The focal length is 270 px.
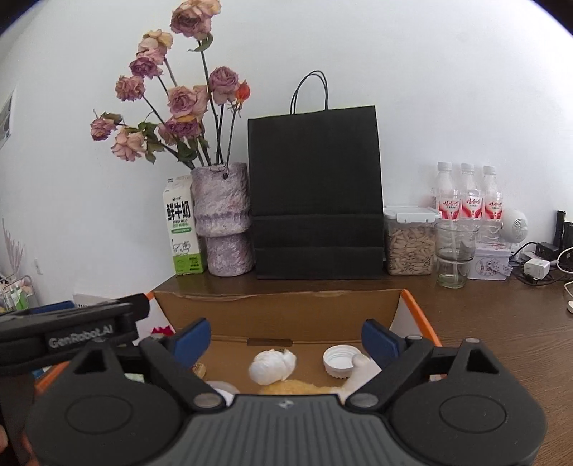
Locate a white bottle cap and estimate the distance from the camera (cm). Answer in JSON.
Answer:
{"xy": [338, 360], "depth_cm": 26.0}

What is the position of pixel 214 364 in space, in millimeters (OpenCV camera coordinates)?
(-87, 126, 293)

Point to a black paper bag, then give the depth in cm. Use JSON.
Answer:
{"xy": [315, 194], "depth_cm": 48.4}

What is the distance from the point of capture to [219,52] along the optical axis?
51.6cm

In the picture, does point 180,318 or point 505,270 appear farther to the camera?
point 505,270

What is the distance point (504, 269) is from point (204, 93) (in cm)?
66.0

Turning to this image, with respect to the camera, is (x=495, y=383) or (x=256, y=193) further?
(x=256, y=193)

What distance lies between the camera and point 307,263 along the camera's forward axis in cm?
52.1

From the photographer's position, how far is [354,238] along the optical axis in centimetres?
48.6

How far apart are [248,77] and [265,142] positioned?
0.730 ft

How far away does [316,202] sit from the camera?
487 mm

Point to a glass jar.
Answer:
(455,251)

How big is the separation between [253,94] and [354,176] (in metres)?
0.327

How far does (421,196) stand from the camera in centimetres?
53.5

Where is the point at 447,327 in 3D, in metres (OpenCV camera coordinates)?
(0.221, 0.094, 0.313)

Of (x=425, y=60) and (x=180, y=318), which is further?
(x=425, y=60)

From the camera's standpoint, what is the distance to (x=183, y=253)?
0.600 m

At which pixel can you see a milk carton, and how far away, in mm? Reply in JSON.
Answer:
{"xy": [183, 226], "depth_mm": 582}

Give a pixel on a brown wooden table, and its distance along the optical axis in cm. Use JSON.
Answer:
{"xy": [501, 323], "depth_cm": 28.7}

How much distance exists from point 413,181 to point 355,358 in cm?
46.3

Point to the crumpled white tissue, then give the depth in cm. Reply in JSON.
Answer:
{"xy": [272, 366], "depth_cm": 25.1}

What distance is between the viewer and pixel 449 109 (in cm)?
45.2

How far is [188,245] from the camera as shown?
596mm
